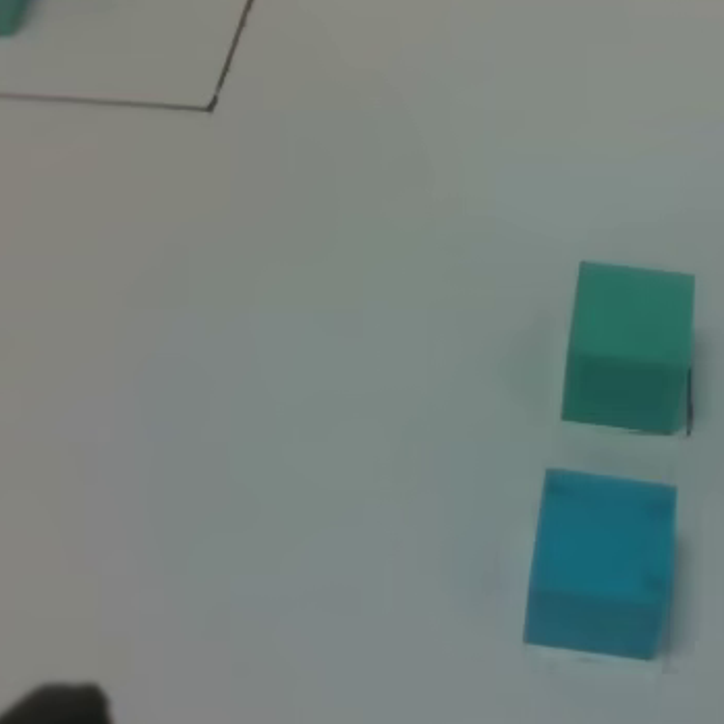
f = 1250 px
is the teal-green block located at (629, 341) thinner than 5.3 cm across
Yes
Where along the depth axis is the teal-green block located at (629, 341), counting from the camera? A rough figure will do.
16 in
